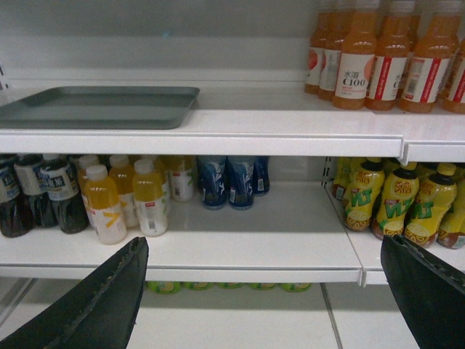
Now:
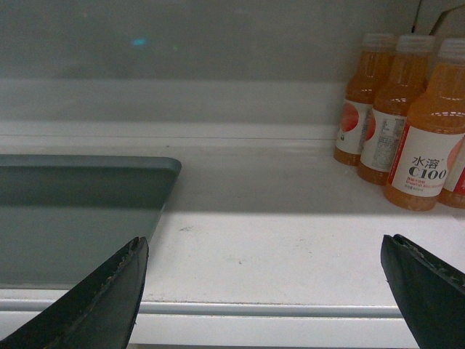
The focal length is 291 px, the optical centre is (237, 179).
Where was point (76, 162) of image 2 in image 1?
[127, 93]
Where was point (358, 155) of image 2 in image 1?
[318, 86]
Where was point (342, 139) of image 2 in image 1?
[308, 75]
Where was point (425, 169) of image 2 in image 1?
[351, 79]
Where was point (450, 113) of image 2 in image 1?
[363, 43]
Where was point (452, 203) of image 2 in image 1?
[374, 106]
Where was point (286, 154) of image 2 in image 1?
[271, 90]
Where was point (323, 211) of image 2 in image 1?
[291, 109]
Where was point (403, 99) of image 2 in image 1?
[341, 40]
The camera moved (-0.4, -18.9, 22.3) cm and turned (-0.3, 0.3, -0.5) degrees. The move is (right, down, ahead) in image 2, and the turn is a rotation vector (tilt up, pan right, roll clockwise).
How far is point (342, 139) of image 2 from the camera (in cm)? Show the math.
Match in image 1: (308, 75)
Lens distortion: small
Without the rotation = (308, 75) rotated by (0.3, -0.3, 0.5) degrees = (307, 74)
Shift in y = 74 − 139 = -65 px
Pixels from centre = 74 − 179 = -105 px
Depth = (focal length × move down − pixels from centre × move ahead) ÷ shift = (291 × (-18.9) − (-105) × 22.3) ÷ (-65) = (-5499.9 − (-2341.5)) ÷ (-65) = -3158.4 ÷ (-65) = 48.6 cm
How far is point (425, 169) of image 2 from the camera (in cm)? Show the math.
Match in image 1: (351, 79)
Lens distortion: small
Without the rotation = (351, 79) rotated by (0.3, -0.3, 0.5) degrees = (350, 78)
Shift in y = 78 − 169 = -91 px
Pixels from centre = 78 − 179 = -101 px
Depth = (focal length × move down − pixels from centre × move ahead) ÷ shift = (291 × (-18.9) − (-101) × 22.3) ÷ (-91) = (-5499.9 − (-2252.3)) ÷ (-91) = -3247.6 ÷ (-91) = 35.7 cm
